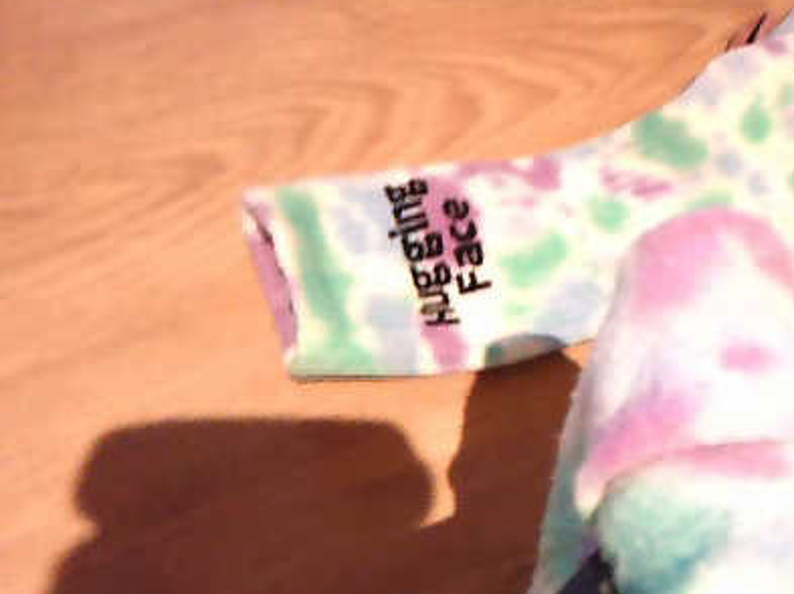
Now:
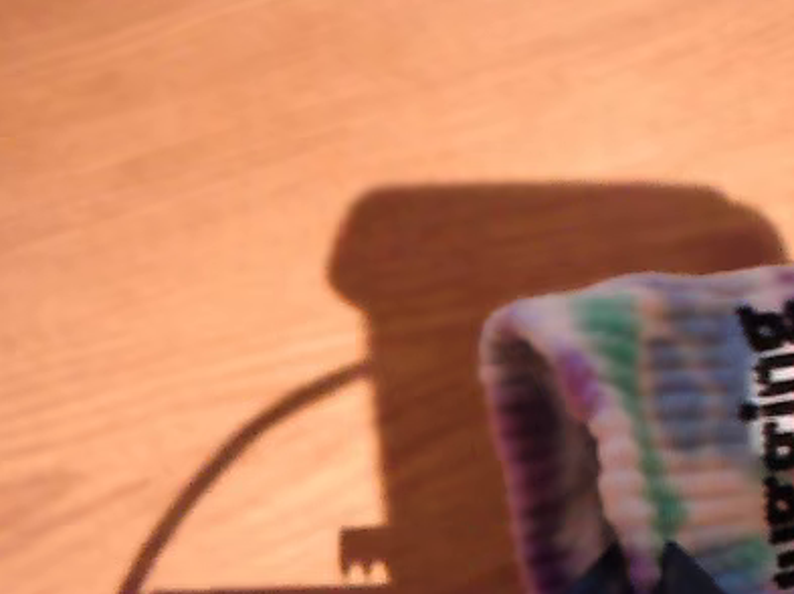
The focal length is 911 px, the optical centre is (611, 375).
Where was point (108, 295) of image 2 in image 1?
out of view
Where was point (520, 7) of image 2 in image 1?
[43, 14]
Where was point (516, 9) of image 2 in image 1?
[40, 15]
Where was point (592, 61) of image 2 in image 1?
[98, 49]
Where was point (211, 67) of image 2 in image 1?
out of view
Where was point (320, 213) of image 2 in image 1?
out of view
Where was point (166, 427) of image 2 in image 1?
out of view
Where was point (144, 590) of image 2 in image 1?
out of view
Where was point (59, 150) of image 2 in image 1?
out of view
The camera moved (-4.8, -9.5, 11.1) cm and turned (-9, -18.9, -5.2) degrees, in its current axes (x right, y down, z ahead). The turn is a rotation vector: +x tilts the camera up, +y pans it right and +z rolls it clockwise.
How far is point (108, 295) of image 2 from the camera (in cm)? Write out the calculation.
Same point in image 1: out of view, so can't triangulate
Depth by eye ~ 19.2 cm
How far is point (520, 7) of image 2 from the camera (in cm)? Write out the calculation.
Same point in image 1: (43, 14)
Lens distortion: small
Without the rotation = (43, 14) rotated by (9, 18.9, 5.2) degrees = (411, -138)
Disparity in y = -138 - 7 = -145 px
Pixels from centre = -138 - 375 = -513 px
Depth = (focal length * move down - pixels from centre * move ahead) / disparity = (911 * (-9.5) - (-513) * 11.1) / (-145) = (-8654.5 - (-5694.3)) / (-145) = -2960.2 / (-145) = 20.4 cm
